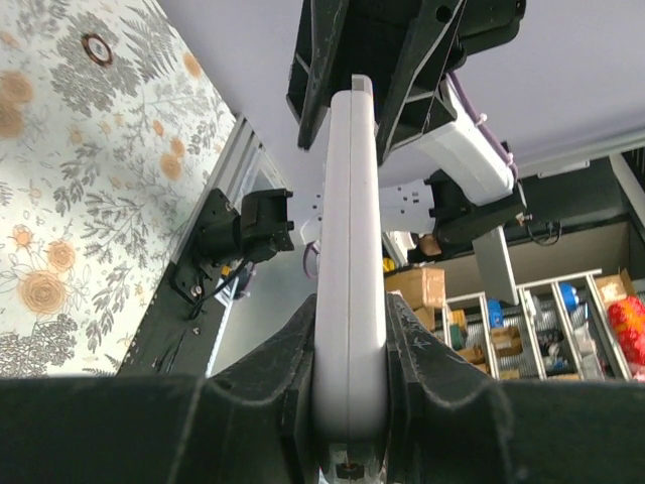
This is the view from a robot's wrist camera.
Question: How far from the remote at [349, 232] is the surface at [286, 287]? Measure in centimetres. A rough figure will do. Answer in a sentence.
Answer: The actual distance between the surface at [286, 287] and the remote at [349, 232] is close to 74 cm.

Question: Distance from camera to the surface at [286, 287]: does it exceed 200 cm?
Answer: No

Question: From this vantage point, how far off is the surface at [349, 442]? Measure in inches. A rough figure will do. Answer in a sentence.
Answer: The surface at [349, 442] is at a depth of 3 in.

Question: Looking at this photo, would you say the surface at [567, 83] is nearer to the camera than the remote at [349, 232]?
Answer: No

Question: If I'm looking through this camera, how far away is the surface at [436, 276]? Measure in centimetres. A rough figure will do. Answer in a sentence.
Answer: The surface at [436, 276] sits 367 cm from the camera.

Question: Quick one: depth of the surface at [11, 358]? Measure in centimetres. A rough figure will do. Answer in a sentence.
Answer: The surface at [11, 358] has a depth from the camera of 39 cm.

